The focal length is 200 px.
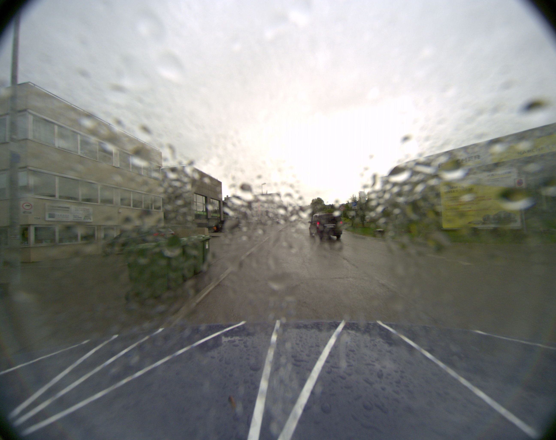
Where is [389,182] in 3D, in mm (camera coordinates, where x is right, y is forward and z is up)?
(18421, 32708, 6594)

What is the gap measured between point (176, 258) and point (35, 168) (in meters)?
13.8

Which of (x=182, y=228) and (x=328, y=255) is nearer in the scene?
(x=328, y=255)

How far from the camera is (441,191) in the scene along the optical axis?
46.4 ft

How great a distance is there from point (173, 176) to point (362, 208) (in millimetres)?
25079

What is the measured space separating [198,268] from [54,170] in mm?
13766

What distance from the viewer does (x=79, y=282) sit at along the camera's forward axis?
19.0 ft

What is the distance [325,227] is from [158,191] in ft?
57.6

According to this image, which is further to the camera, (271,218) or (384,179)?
(271,218)

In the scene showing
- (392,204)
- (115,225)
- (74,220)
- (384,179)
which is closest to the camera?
(74,220)

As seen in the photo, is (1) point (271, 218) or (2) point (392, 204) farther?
(1) point (271, 218)

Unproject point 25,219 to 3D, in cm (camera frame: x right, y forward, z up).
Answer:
(-1401, 1079, 15)

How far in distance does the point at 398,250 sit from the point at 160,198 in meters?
21.7

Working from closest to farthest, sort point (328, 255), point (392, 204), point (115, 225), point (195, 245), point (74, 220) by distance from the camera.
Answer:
point (195, 245) < point (328, 255) < point (74, 220) < point (115, 225) < point (392, 204)

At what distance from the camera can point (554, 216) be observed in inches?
676

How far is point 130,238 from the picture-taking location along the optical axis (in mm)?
10646

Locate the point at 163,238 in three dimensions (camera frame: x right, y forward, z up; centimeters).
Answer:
(-637, 1081, -92)

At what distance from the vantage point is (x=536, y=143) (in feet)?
57.6

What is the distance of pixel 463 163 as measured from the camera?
70.0ft

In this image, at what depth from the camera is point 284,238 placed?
16430mm

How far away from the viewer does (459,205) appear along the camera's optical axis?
13475mm

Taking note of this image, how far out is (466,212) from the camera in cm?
1323

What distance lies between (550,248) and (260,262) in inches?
496
